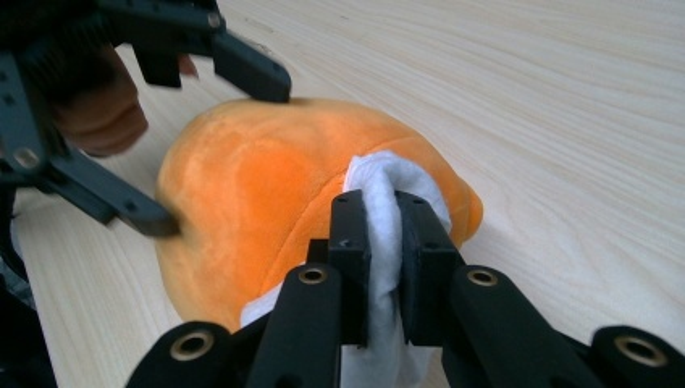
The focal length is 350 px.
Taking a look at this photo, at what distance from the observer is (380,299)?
0.263 ft

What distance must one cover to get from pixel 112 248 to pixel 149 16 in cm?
16.6

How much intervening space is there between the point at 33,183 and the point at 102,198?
0.101 feet

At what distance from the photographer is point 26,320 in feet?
1.246

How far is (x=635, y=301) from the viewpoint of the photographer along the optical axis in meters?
0.158

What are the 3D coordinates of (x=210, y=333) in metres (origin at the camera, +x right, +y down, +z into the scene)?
(-0.021, 0.023, 0.056)

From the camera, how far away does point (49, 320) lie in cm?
21.7

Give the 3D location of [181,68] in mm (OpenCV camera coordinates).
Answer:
(-78, -61, 171)

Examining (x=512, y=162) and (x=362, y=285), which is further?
(x=512, y=162)

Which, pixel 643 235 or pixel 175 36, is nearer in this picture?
pixel 175 36

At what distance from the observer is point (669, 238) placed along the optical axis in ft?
0.560

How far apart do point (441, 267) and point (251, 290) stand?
0.180ft

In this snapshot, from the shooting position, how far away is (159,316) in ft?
0.665

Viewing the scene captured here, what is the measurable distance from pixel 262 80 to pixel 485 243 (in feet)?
0.459

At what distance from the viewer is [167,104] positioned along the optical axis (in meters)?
0.334

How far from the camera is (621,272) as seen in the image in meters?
0.166

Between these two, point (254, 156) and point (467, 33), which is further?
point (467, 33)

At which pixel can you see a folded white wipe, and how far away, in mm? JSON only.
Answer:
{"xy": [380, 173], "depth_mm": 98}
